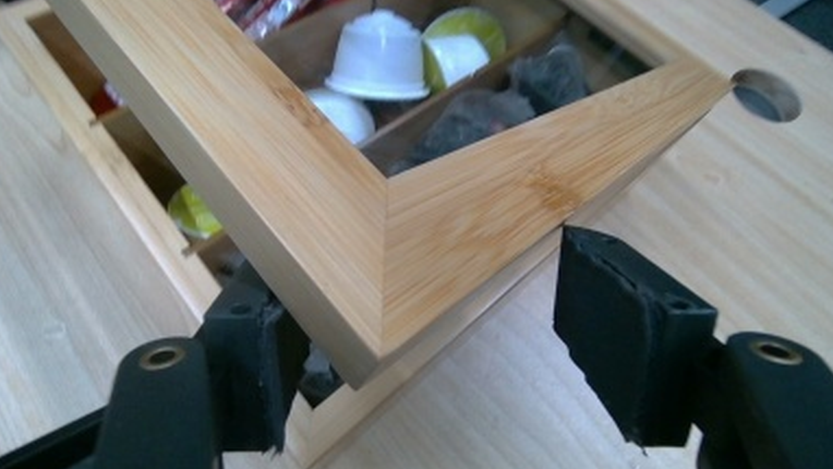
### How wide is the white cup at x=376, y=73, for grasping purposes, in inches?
1.6 inches.

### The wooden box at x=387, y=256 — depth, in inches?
3.2 inches.

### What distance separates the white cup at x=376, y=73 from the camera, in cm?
21.6 centimetres.

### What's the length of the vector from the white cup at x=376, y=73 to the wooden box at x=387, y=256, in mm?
155 millimetres.

